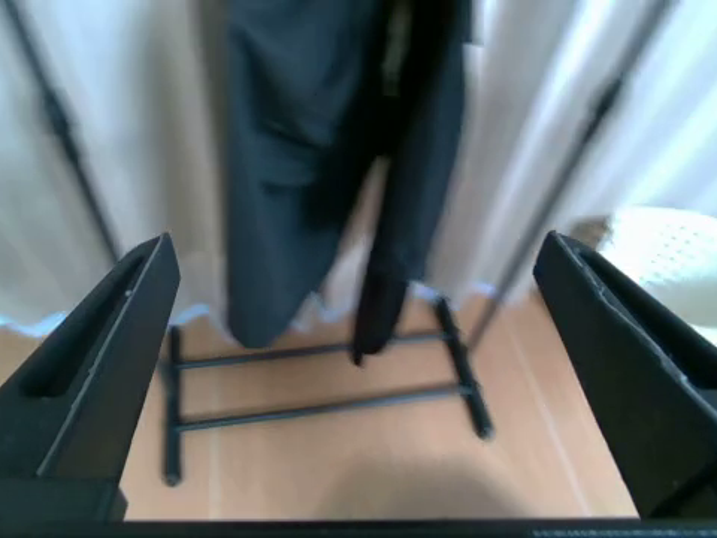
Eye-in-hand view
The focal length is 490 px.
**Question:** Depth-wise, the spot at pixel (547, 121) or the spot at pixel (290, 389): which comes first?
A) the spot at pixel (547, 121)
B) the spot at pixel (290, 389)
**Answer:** A

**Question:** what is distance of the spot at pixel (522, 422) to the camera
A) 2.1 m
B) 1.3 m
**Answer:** B

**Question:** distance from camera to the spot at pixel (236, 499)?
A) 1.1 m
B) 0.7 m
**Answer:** A

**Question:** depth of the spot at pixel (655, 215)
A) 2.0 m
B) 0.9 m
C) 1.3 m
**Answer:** C

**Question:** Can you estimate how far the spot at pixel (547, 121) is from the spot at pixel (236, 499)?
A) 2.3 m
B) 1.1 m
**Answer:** B

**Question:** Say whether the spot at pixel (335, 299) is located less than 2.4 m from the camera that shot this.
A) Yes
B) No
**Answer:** A

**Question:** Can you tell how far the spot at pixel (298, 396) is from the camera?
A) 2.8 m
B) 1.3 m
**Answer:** B

